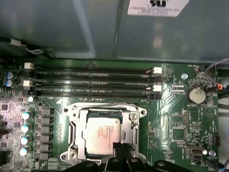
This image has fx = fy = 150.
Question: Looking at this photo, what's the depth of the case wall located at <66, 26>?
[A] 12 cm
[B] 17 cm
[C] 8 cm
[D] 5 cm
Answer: [A] 12 cm

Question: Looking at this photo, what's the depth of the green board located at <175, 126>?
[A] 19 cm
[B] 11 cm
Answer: [A] 19 cm

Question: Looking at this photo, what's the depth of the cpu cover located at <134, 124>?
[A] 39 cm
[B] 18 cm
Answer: [B] 18 cm

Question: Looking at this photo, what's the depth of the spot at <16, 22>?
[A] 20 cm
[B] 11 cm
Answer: [B] 11 cm

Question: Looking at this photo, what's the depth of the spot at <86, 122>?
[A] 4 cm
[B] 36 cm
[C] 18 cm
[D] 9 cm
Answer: [C] 18 cm

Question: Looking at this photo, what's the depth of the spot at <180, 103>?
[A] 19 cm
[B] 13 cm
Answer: [A] 19 cm

